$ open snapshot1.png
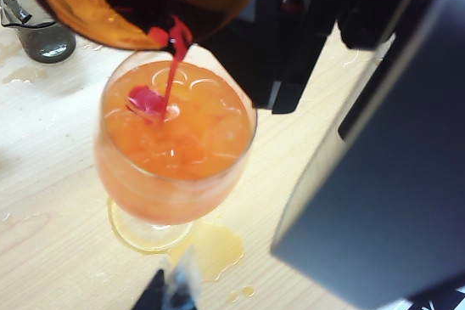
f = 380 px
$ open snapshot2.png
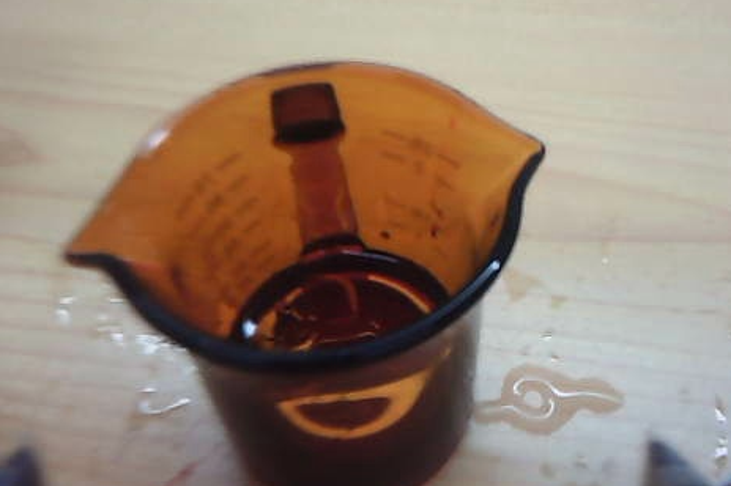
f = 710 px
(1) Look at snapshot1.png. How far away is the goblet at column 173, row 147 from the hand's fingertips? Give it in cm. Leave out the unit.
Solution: 7.4
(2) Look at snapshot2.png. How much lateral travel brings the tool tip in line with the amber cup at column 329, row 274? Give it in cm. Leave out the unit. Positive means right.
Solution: -0.9
